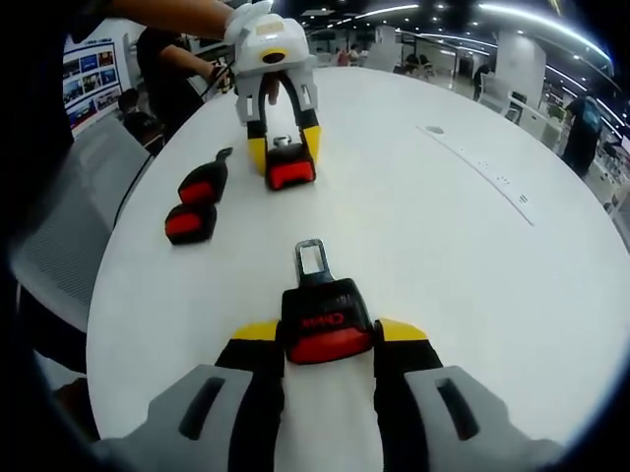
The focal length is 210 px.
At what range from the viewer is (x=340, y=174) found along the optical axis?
8.96 inches

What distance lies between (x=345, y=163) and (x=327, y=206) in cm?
8.0

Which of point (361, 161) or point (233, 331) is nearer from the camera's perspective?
point (233, 331)

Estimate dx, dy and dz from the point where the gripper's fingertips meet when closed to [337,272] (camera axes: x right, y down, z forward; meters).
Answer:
(0.007, -0.033, 0.023)

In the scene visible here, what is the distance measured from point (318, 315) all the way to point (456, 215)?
160 mm

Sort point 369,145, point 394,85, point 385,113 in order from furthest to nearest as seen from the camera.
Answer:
point 394,85 → point 385,113 → point 369,145

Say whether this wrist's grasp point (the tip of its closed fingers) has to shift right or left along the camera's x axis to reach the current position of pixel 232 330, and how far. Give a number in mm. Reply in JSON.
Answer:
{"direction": "left", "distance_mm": 66}

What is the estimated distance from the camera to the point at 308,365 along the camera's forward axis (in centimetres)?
10.7

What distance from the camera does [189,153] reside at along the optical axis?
1.131ft

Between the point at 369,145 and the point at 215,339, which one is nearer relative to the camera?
the point at 215,339

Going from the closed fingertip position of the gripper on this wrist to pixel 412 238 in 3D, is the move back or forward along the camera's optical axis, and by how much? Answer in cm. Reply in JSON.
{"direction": "forward", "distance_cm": 3.6}

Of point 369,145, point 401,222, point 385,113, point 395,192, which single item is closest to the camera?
point 401,222

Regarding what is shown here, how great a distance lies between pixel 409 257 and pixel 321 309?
8.2cm

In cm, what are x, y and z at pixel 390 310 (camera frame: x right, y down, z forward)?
(4.5, 5.1, 12.5)

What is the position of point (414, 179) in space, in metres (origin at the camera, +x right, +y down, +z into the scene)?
(0.105, -0.060, 0.212)

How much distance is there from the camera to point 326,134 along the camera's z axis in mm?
308

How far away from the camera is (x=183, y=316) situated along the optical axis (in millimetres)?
131

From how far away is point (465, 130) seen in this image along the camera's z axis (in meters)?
0.32

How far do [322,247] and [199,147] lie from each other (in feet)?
1.22

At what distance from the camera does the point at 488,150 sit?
0.26 metres

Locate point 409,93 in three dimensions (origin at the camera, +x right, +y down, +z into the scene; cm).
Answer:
(28.4, -45.3, 52.2)

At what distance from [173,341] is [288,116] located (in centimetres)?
43.9

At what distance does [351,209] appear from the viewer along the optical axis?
0.19 meters

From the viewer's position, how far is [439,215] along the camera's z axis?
17.5 centimetres

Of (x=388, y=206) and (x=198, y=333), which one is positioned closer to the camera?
(x=198, y=333)

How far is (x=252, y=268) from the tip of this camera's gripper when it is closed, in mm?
74
